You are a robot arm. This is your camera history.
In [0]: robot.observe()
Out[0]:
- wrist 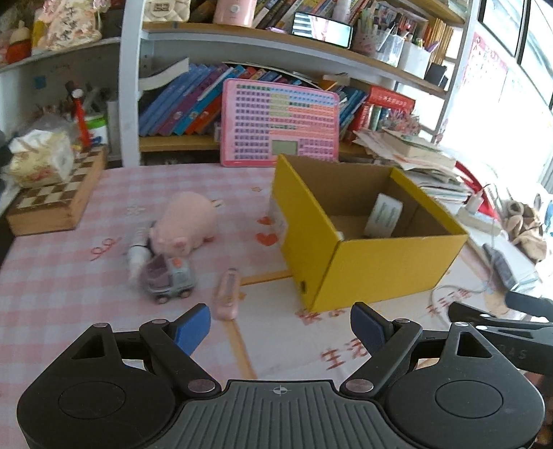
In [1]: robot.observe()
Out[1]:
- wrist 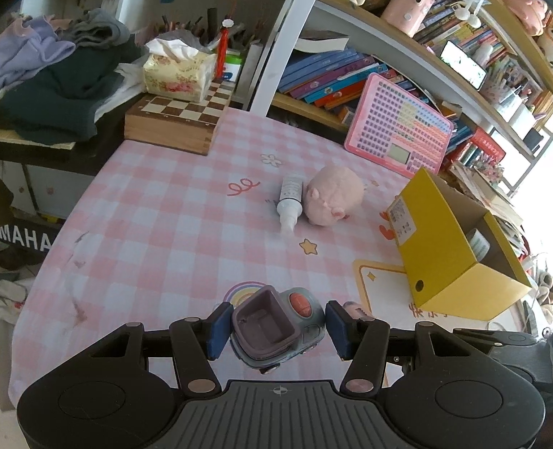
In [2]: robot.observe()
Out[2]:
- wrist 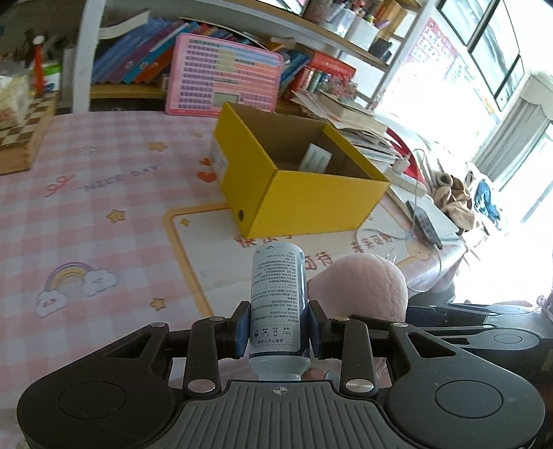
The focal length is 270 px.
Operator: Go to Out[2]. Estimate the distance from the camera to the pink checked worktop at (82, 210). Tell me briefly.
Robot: Close to 301 millimetres.
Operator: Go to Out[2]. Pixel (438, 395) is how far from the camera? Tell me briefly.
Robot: 47 millimetres or so.
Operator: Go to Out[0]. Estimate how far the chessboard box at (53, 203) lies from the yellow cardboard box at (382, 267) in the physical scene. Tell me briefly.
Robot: Best guess: 503 millimetres.
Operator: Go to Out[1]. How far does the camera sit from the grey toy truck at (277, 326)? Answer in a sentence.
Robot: I'd estimate 132 millimetres.
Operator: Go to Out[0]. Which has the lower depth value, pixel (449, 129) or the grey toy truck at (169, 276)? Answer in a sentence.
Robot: The grey toy truck at (169, 276) is closer to the camera.
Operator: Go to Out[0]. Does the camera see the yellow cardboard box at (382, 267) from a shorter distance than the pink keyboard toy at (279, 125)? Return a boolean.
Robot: True
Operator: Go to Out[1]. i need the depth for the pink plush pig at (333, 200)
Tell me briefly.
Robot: Estimated at 347 millimetres.
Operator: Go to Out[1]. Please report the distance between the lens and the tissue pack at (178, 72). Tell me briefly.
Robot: Approximately 364 millimetres.
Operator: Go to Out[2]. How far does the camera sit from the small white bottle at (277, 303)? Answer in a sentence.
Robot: It's about 129 millimetres away.
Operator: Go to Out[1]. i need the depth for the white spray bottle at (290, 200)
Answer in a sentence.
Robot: It's 351 millimetres away.
